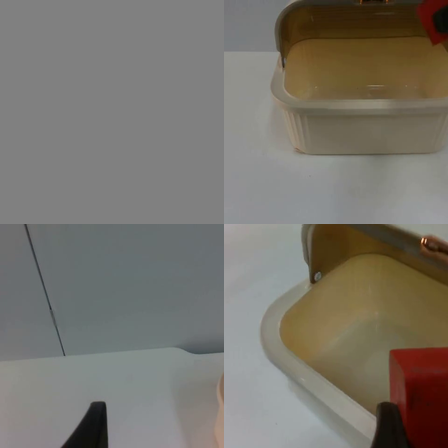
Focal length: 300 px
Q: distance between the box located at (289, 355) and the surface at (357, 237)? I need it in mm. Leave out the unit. 192
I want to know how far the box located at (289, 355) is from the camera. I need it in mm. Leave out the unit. 320
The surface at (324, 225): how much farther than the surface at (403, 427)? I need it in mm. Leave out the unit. 257
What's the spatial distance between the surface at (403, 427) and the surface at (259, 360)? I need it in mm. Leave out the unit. 418
